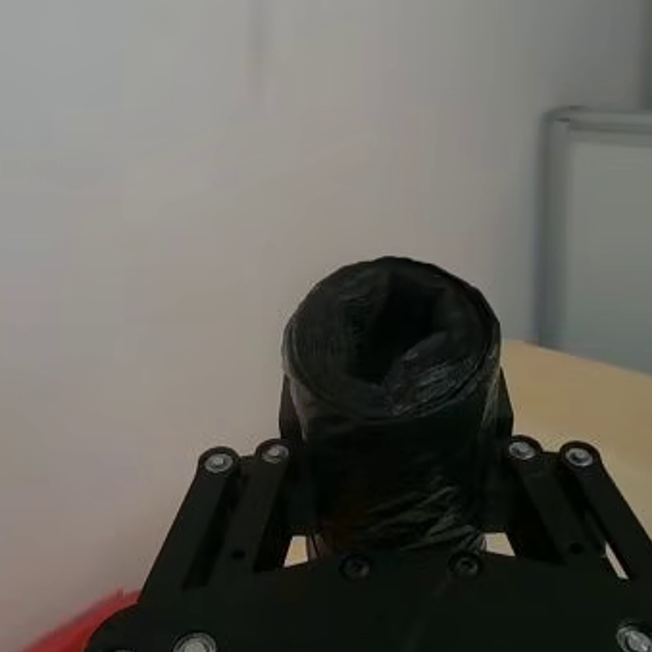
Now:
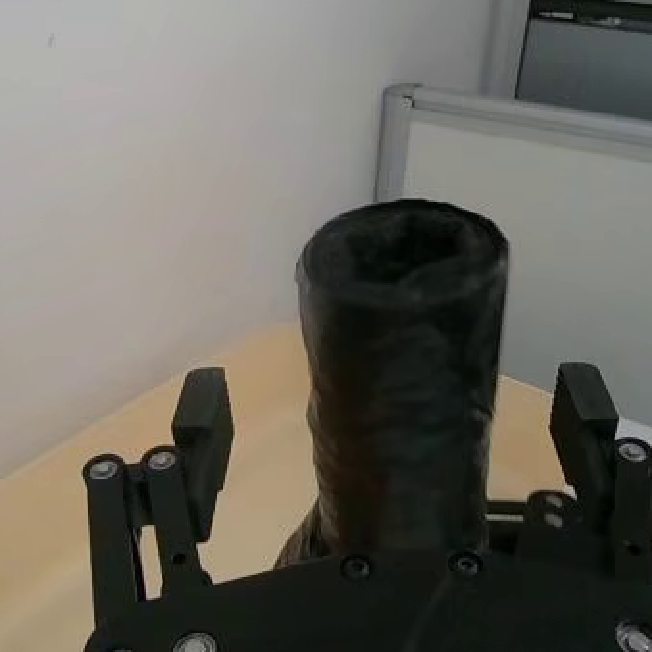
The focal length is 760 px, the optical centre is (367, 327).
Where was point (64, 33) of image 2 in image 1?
[259, 110]
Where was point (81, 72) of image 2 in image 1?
[274, 140]
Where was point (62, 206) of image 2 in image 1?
[263, 255]
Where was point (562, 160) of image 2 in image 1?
out of view
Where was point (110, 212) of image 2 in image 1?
[302, 256]
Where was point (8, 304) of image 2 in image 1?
[224, 341]
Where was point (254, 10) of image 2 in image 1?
[417, 62]
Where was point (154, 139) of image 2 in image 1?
[336, 188]
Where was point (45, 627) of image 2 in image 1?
hidden
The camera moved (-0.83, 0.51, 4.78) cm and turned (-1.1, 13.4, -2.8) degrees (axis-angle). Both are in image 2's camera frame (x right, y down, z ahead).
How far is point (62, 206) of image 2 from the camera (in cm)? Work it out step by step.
In image 1: (263, 255)
Lens distortion: small
Corrected for the turn = (263, 255) rotated by (1.1, -13.4, 2.8) degrees = (76, 225)
Shift in y = 225 − 206 = 19 px
Pixels from centre = 225 − 327 = -102 px
Depth = (focal length × move down − pixels from centre × move ahead) ÷ shift = (760 × 0.51 − (-102) × 4.78) ÷ 19 = (387.6 − (-487.56)) ÷ 19 = 875.16 ÷ 19 = 46.1 cm
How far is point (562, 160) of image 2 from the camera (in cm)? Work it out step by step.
In image 1: out of view, so can't triangulate
Depth by eye ≈ 70.8 cm
